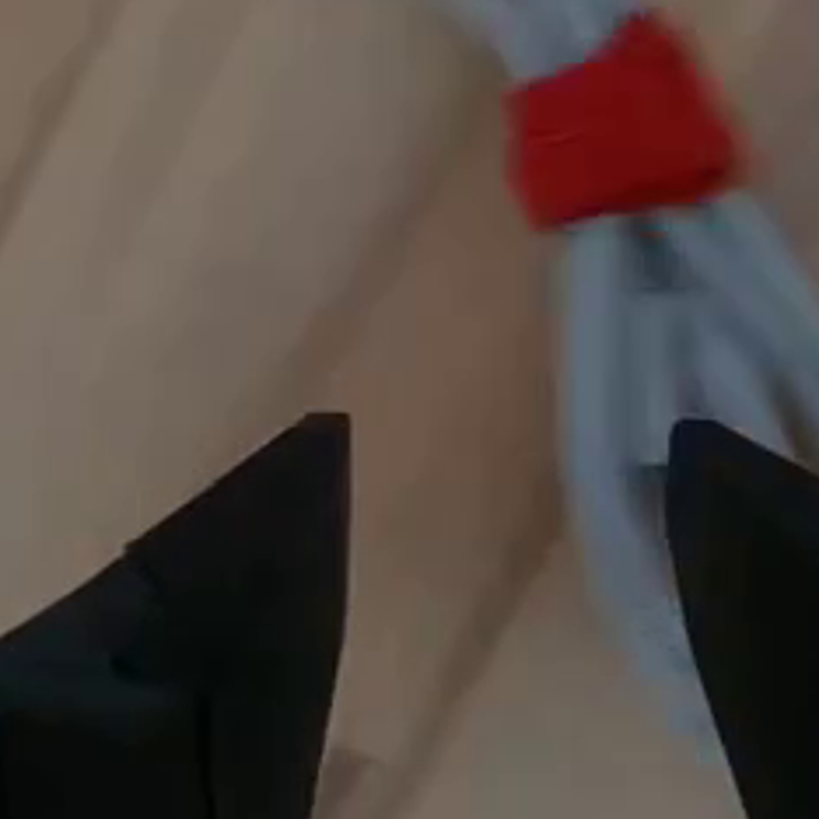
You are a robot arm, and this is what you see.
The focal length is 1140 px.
Where along the depth axis is the red strap, counting from the camera? [cm] Roughly is fine. Digits only.
11
Determine whether the red strap is narrower than 4.5 centimeters.
yes
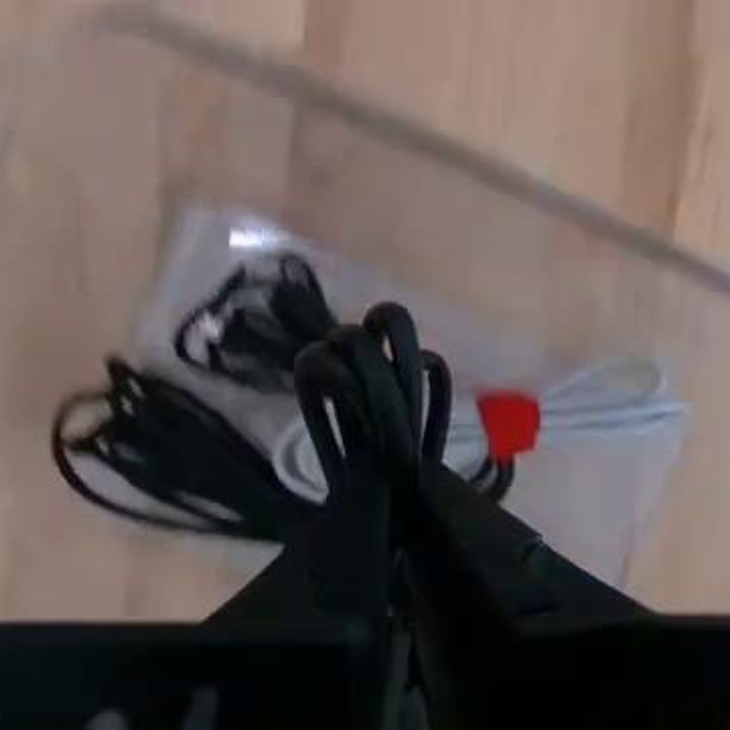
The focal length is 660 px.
Where along the depth axis is the red strap, counting from the camera? [cm] Roughly is fine. Digits only.
20
